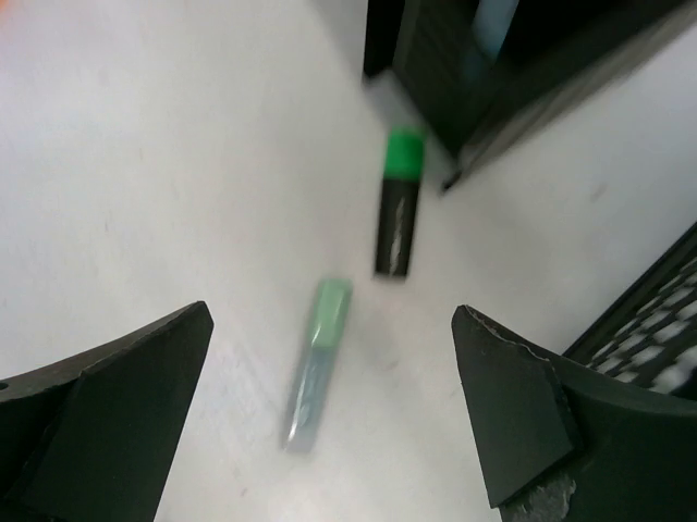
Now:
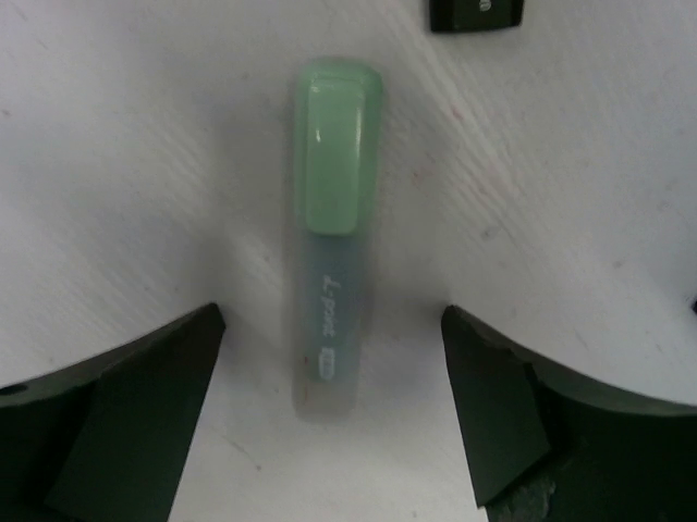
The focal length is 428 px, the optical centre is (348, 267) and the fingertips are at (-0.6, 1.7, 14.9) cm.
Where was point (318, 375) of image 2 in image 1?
[298, 420]
